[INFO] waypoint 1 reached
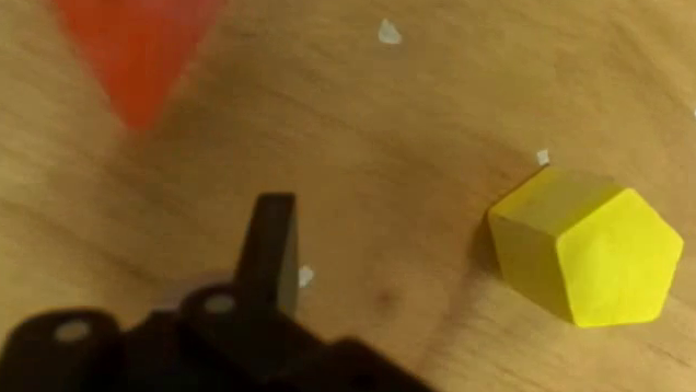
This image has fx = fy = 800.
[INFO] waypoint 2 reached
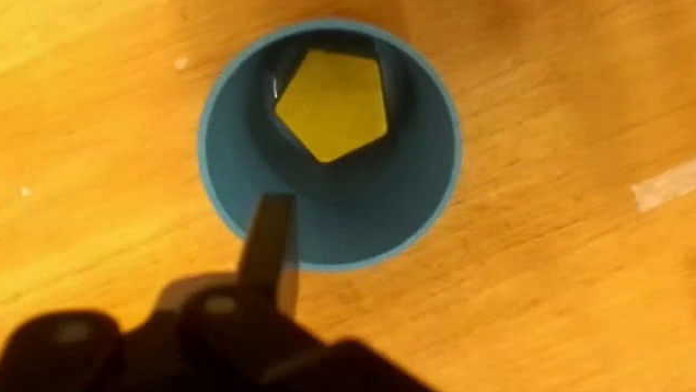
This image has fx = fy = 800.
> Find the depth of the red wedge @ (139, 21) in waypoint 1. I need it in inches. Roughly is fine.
8 inches
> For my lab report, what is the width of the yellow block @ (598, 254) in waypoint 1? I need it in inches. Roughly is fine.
2 inches
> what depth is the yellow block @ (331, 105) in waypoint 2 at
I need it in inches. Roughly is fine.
12 inches
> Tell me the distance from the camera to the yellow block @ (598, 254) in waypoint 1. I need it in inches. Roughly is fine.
8 inches
